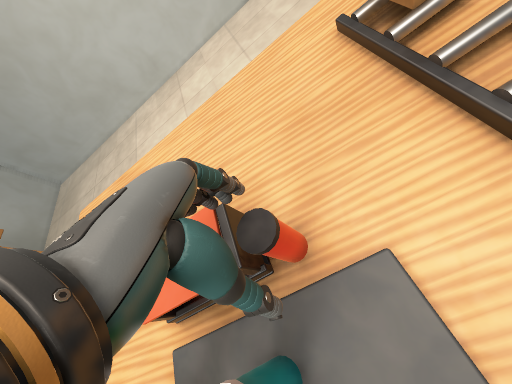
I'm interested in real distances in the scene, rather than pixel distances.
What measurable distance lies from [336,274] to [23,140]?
406.1cm

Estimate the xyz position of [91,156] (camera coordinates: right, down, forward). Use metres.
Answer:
(-2.452, -0.529, 3.173)

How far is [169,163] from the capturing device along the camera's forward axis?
12.4 cm

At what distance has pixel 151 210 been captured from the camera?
89 mm

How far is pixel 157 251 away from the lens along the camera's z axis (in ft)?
0.264

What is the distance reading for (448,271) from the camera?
0.635 feet

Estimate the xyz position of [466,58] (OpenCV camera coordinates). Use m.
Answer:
(0.250, -0.158, 0.253)

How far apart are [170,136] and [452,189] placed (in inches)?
21.87

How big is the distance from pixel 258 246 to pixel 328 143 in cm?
19.3

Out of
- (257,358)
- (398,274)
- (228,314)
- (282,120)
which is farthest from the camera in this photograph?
(282,120)

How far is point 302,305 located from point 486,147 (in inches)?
9.77

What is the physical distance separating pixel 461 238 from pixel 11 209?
4.188 metres

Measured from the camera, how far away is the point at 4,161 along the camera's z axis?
2.875 meters

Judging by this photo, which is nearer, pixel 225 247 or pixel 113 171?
pixel 225 247

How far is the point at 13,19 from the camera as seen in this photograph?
1953 mm

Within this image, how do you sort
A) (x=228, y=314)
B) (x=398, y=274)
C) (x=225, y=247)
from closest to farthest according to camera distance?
(x=225, y=247), (x=398, y=274), (x=228, y=314)

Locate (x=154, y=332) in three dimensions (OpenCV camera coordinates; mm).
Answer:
(-163, 225, 341)

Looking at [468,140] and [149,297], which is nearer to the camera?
[149,297]

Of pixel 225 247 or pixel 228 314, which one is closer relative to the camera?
pixel 225 247

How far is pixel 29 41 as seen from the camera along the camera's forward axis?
2093mm

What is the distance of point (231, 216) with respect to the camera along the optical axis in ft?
0.907

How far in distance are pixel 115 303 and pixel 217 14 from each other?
312.5cm

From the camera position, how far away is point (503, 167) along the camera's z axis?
0.200m
